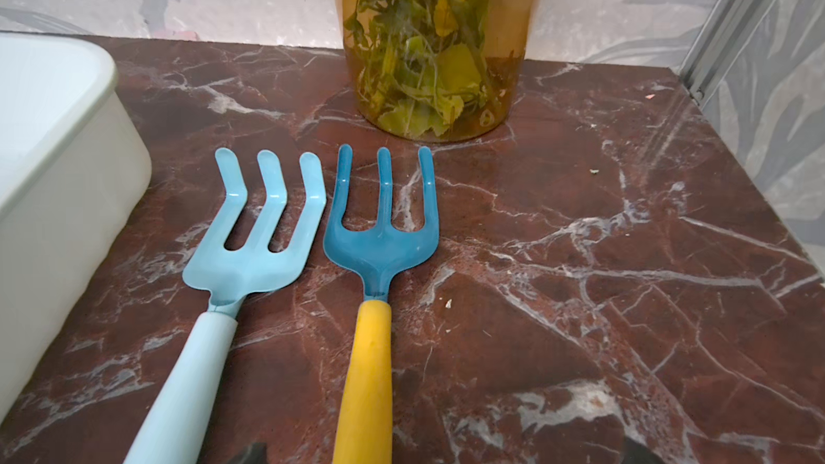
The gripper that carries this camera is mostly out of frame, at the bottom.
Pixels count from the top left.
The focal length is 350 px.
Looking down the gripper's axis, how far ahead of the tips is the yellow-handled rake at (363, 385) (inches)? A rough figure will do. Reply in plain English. Measured along the approach axis, the fingertips are short of the yellow-handled rake at (363, 385) by 2 inches.
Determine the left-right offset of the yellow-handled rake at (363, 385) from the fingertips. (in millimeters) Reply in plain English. Lining my fingers up with the yellow-handled rake at (363, 385) takes a sideways move of 35 millimeters left.
